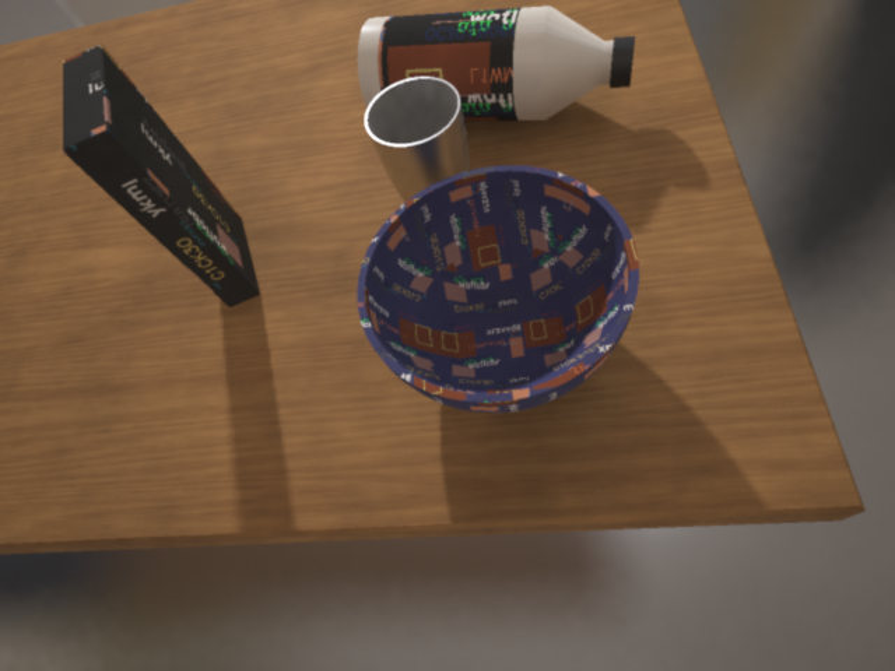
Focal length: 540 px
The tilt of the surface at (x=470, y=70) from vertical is 34°.
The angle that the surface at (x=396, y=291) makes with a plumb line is 24°.
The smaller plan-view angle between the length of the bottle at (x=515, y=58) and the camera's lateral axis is 12°.
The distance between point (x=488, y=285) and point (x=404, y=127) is 4.6 in.
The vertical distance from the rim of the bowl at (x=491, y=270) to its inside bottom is 2.4 in.
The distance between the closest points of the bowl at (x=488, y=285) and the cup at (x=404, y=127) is 0.8 in.
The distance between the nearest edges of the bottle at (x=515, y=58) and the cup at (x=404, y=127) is 1.3 in.
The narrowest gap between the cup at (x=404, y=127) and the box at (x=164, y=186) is 4.3 in.
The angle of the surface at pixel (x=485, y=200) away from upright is 15°.
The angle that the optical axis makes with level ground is 60°.
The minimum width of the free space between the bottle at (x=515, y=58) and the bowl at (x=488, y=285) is 3.6 in.
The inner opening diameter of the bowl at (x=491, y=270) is 5.0 in.
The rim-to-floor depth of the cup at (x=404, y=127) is 3.0 in.
